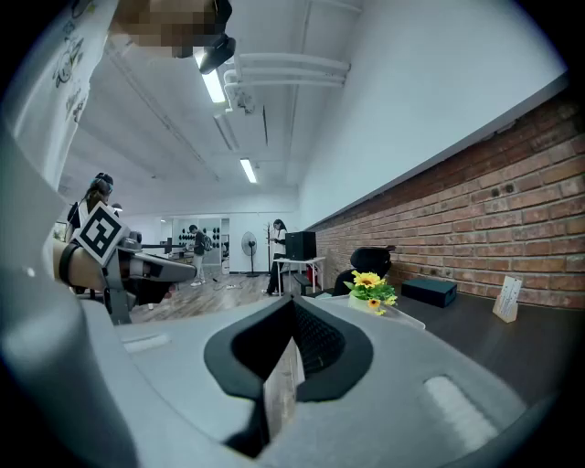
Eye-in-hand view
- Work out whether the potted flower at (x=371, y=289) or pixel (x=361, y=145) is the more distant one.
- Pixel (x=361, y=145) is further.
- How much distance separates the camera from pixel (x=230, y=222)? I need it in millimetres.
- 4130 millimetres.
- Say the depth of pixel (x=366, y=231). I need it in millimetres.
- 1240 millimetres, roughly.
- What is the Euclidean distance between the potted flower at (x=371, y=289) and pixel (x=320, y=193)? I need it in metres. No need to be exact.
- ~1.99 metres
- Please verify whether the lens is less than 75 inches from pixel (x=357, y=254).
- Yes
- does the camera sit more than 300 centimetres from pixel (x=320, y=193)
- No
